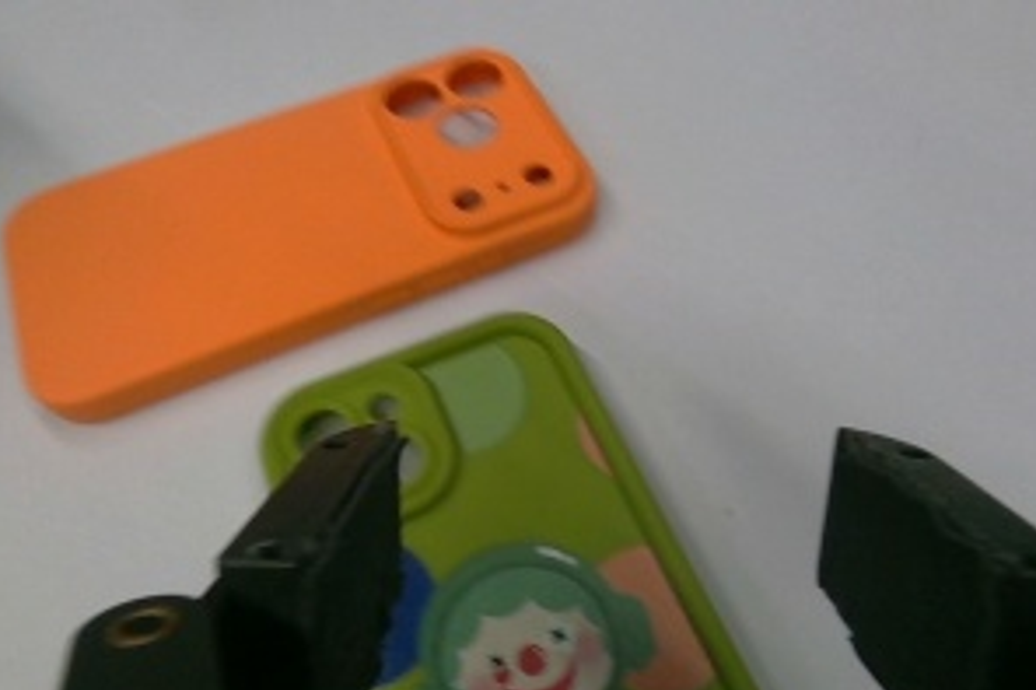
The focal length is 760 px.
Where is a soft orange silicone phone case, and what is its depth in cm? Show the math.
Location: (222, 250)
Edges: (17, 327), (558, 124)
Size in the image = sqrt((558 - 17)**2 + (327 - 124)**2) = 578 px
Physical size ~ 15.1 cm
Distance = focal length * physical size / size in the image = 760 * 15.1 / 578 = 19.9 cm
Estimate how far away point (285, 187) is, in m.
0.208
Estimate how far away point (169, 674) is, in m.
0.059
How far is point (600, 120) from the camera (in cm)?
22.8
